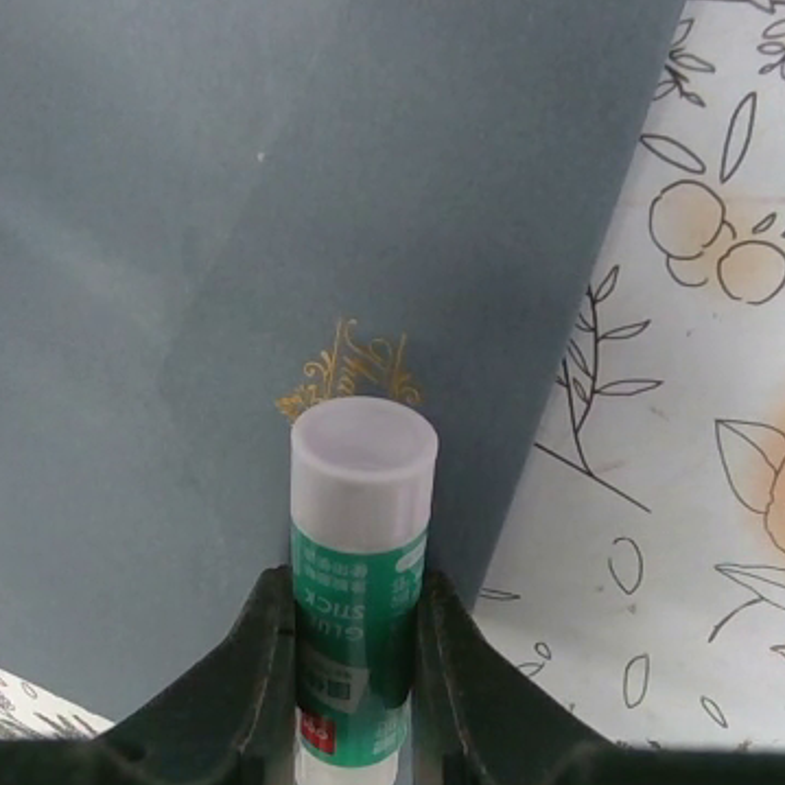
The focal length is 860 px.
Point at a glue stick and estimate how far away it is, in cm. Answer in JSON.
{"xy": [364, 451], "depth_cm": 11.1}
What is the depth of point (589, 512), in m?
0.13
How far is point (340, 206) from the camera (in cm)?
11.9
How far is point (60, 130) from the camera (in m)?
0.13
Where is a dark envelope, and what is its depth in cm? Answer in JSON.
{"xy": [204, 156], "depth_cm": 12.2}
